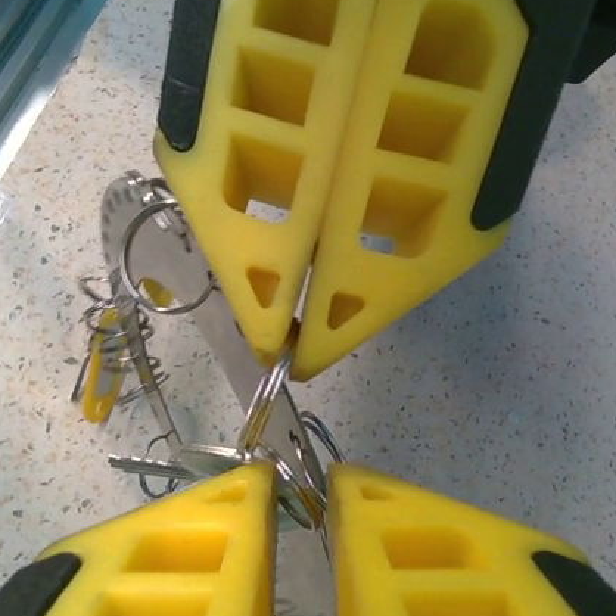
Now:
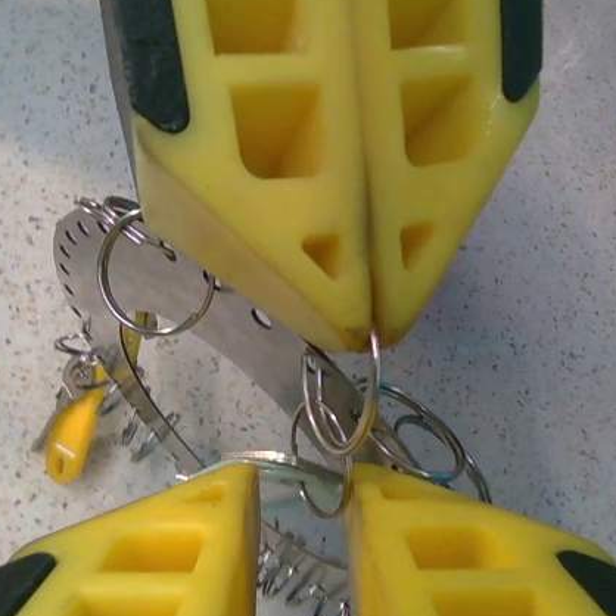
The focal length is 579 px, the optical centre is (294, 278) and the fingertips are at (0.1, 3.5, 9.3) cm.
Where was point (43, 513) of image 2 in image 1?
[98, 436]
